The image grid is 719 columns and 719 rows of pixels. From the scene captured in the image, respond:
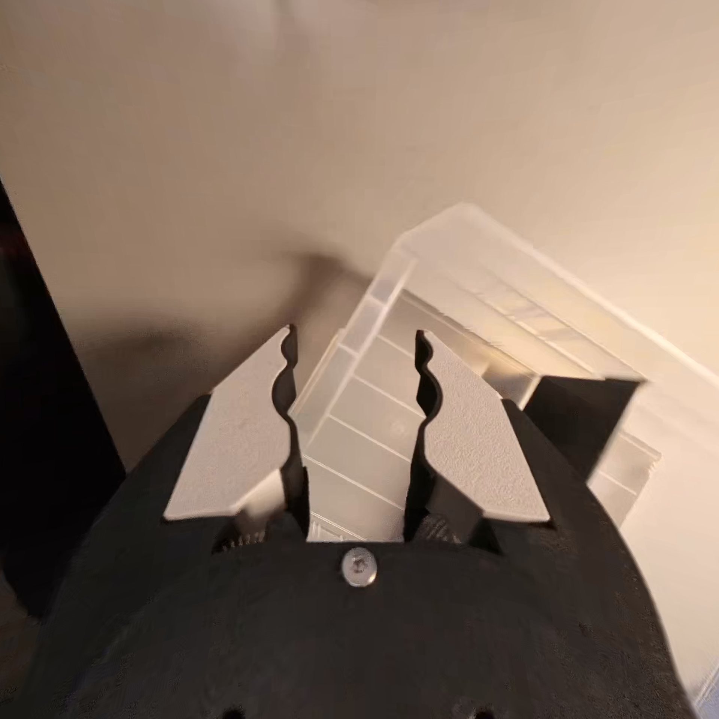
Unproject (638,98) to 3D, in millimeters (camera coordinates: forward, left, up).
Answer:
(235, -218, 204)

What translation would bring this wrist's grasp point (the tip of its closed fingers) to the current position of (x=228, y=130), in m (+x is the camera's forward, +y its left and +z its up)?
(0.053, 0.089, 0.143)

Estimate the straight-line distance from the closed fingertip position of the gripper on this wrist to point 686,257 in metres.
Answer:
0.293

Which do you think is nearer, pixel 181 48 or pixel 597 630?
pixel 597 630

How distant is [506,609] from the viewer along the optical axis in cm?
4.6

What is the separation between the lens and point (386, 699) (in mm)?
38

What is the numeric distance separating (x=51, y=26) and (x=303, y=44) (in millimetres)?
159

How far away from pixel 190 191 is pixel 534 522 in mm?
256

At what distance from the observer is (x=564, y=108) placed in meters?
0.230

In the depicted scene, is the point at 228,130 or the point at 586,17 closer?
the point at 228,130

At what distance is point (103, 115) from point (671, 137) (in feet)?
1.372

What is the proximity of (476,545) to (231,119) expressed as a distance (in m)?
0.273

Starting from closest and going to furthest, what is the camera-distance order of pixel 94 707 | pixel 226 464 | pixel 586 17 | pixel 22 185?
pixel 94 707 → pixel 226 464 → pixel 22 185 → pixel 586 17

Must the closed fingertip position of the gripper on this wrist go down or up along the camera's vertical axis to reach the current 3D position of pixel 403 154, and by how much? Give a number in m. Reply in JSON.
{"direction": "up", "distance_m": 0.136}

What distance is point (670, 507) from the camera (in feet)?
0.847

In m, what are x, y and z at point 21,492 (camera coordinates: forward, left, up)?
(0.224, 0.251, -0.098)

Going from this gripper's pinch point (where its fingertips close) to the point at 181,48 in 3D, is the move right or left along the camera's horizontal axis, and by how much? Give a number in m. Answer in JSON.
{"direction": "left", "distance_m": 0.117}

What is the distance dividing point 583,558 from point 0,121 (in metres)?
0.355

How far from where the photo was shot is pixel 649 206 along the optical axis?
241mm

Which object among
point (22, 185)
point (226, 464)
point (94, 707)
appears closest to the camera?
point (94, 707)

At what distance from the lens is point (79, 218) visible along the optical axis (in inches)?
7.83

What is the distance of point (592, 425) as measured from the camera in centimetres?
16.9

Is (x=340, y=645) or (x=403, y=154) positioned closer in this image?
(x=340, y=645)

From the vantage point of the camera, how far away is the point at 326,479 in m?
0.226

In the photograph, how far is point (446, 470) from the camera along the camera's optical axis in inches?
2.82

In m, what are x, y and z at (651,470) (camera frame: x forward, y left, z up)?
(0.254, -0.246, -0.094)

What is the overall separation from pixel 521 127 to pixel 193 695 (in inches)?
12.70
